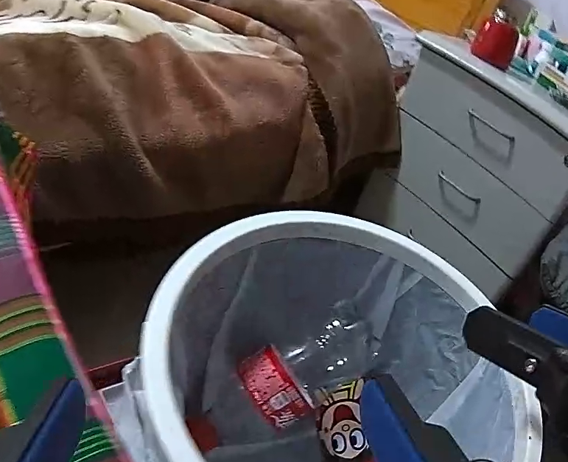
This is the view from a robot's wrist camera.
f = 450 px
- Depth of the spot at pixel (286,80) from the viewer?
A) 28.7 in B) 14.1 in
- A
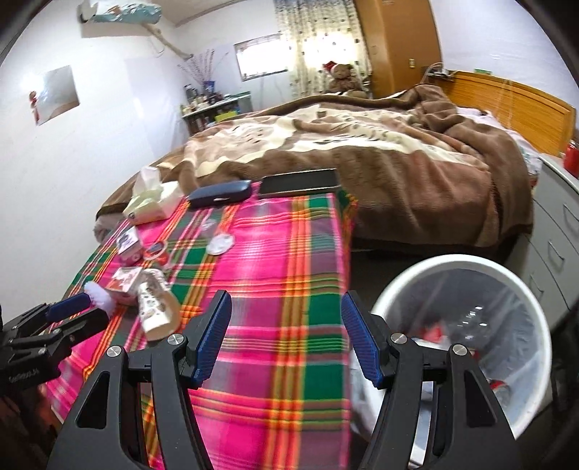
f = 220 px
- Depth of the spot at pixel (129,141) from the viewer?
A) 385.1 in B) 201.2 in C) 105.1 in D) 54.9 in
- D
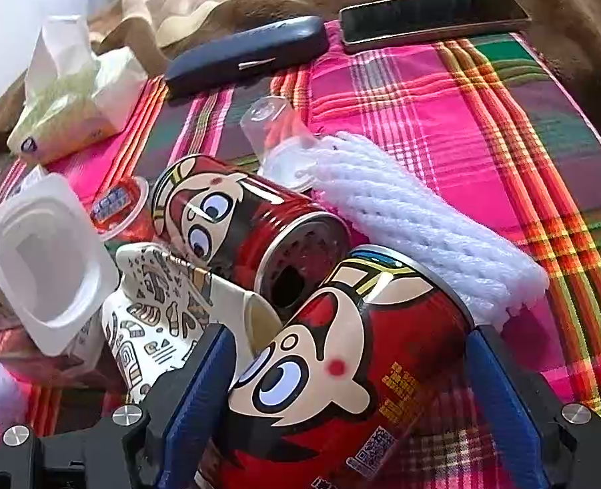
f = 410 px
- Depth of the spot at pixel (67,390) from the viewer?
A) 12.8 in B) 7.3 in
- B
